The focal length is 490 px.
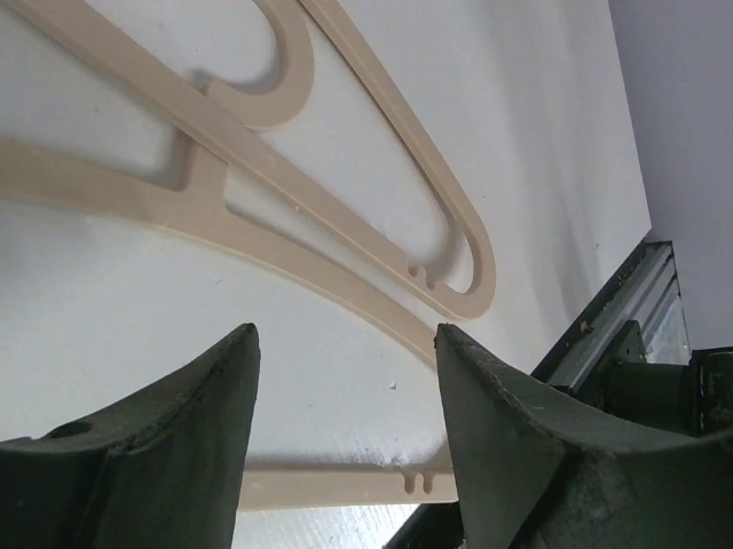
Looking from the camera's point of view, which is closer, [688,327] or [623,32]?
[623,32]

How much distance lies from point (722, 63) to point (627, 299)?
11.76 inches

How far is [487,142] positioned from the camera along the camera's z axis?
0.351 metres

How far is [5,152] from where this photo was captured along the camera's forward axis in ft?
0.467

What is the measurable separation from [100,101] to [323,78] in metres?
0.110

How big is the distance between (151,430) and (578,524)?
0.060 meters

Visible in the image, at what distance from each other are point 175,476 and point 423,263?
22.3 cm

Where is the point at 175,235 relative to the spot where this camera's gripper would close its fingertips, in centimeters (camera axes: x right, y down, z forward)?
(-6.4, -3.3, 3.0)

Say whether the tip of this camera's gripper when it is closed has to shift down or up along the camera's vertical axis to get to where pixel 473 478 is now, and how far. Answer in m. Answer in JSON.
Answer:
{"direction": "down", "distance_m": 0.025}

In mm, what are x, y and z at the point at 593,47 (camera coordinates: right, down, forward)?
(240, -241, 525)

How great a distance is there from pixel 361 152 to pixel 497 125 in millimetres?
152

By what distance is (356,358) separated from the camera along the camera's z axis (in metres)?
0.246

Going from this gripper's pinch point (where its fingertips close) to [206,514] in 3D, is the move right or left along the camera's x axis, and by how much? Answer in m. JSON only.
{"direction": "left", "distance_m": 0.025}

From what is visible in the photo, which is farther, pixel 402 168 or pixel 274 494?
pixel 402 168

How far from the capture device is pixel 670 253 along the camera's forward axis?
66.7 cm

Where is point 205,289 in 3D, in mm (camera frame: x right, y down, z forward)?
(-63, 6, 190)

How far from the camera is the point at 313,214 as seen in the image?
0.698 feet

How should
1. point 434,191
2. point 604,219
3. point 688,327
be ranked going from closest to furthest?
point 434,191
point 604,219
point 688,327

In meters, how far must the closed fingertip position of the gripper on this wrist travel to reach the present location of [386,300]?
0.110

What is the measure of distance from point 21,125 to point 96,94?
0.027 m

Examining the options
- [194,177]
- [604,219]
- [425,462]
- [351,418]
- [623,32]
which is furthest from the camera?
[623,32]

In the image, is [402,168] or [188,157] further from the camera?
[402,168]

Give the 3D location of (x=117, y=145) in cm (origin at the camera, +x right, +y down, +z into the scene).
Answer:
(-8.8, -4.5, 17.0)

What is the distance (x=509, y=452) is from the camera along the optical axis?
81mm

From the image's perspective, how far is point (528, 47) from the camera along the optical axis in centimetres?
40.9

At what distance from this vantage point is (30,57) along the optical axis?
0.152m

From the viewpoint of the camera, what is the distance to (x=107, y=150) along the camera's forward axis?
16.7cm
